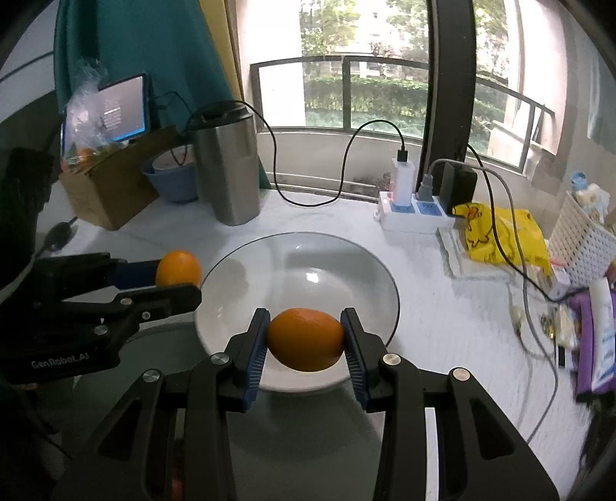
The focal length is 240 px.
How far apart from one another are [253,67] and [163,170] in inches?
71.46

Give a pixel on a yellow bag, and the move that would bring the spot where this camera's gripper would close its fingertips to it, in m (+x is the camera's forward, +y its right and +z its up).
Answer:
(501,239), offset (0.063, 0.212, 0.049)

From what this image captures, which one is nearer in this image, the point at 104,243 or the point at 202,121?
the point at 202,121

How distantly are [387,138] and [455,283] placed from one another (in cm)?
167.9

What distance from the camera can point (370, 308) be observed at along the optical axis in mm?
205

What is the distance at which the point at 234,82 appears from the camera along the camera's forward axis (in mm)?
296

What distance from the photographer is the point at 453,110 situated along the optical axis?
268 mm

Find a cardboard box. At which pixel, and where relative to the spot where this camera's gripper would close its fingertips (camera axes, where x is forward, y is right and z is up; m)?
(104, 193), offset (0.170, -0.357, 0.140)

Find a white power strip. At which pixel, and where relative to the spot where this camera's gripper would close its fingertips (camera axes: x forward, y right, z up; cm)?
(412, 216), offset (16.5, 14.4, 8.4)

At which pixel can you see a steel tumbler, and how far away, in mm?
(227, 166), 278 mm

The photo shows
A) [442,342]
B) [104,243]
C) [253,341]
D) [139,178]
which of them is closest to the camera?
[253,341]

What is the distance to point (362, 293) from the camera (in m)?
0.221

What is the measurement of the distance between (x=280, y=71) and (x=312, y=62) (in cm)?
27.9

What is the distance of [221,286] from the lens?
22.1 centimetres

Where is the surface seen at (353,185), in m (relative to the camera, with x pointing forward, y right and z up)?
(1.839, 0.394, 0.534)

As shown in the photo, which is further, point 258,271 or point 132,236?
point 132,236

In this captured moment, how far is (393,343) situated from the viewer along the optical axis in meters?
0.186

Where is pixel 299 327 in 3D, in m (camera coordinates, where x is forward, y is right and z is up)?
(0.100, -0.002, -0.033)

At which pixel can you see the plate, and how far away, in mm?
(347, 254), 246 mm

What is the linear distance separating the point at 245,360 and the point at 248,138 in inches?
10.69

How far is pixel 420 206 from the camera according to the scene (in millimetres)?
306

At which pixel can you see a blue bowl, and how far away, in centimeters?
[173, 181], 34.4 centimeters

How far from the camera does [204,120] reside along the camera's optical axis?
0.247 metres
